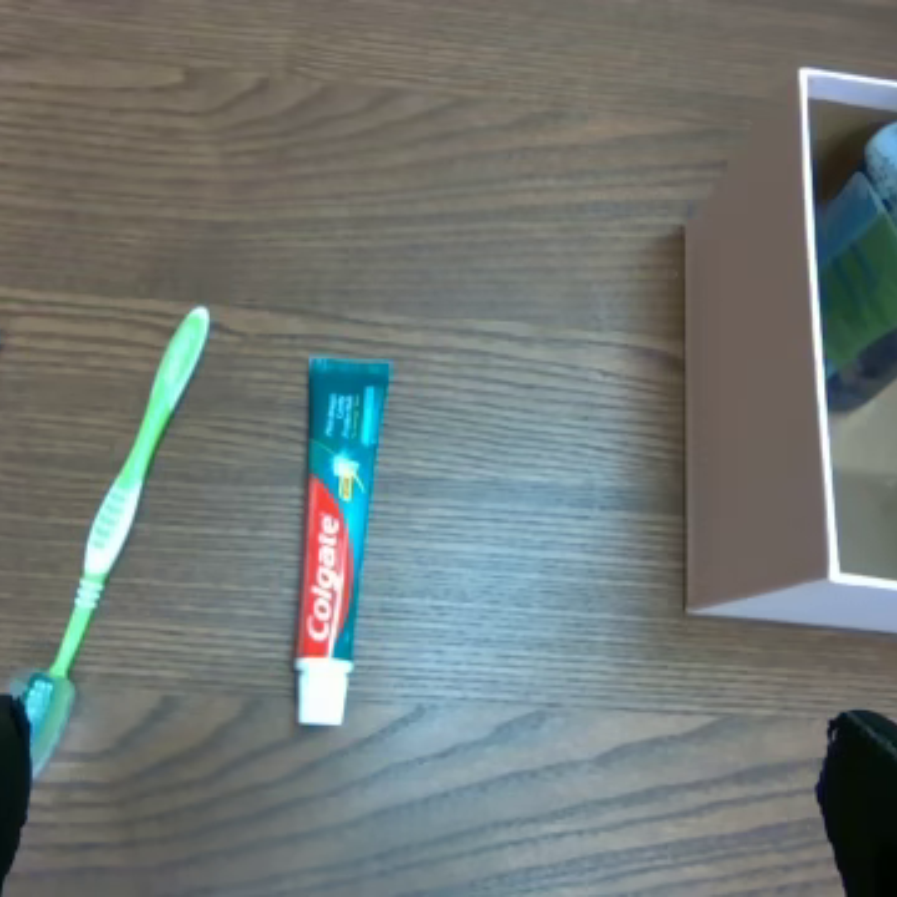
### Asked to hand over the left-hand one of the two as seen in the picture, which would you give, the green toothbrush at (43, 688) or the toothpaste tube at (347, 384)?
the green toothbrush

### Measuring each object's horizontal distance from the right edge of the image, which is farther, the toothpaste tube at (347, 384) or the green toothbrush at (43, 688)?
the green toothbrush

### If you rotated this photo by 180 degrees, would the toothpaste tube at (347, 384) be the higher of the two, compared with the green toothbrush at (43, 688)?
no

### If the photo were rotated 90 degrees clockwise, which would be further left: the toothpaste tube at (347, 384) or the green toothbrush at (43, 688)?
the green toothbrush

